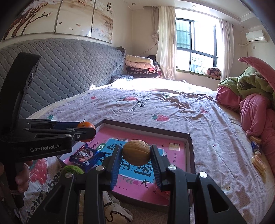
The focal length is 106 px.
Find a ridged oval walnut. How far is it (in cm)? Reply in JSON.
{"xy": [136, 152], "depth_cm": 10.7}
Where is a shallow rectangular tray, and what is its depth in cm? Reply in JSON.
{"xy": [192, 151], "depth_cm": 22.7}
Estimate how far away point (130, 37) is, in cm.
214.1
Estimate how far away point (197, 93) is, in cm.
83.3
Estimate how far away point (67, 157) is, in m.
0.23
